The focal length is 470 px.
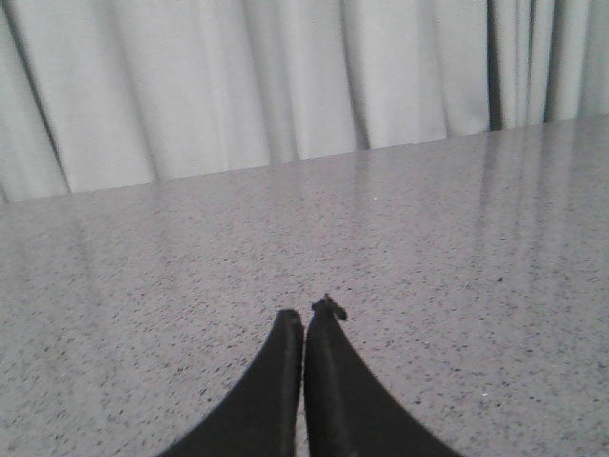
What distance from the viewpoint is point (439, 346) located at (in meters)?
0.270

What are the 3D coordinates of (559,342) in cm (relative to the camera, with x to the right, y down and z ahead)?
(14.3, 7.5, 26.7)

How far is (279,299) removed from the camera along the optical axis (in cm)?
32.9

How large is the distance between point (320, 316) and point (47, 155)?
1.868 ft

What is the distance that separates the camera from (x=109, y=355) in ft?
0.936

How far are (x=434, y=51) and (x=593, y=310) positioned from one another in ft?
1.566

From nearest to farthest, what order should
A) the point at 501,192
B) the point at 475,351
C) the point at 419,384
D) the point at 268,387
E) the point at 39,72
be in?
the point at 268,387 < the point at 419,384 < the point at 475,351 < the point at 501,192 < the point at 39,72

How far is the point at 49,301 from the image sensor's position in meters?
0.352

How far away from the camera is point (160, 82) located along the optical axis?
58.7 cm

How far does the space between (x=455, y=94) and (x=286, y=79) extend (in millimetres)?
290

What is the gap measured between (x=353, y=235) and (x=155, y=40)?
353 mm

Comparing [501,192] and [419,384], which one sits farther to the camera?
[501,192]

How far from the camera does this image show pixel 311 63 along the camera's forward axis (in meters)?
0.618

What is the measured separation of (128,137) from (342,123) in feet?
0.946

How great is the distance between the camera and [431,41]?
2.190ft

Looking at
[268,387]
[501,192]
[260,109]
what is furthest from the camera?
[260,109]

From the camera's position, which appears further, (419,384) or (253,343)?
(253,343)

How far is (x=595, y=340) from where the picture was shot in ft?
0.876

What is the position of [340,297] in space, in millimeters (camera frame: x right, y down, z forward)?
(24, 61, 326)

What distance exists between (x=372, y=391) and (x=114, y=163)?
1.904ft

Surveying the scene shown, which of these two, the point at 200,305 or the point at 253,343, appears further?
the point at 200,305

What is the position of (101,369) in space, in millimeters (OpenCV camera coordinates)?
(-118, 93, 273)

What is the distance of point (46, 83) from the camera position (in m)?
0.544
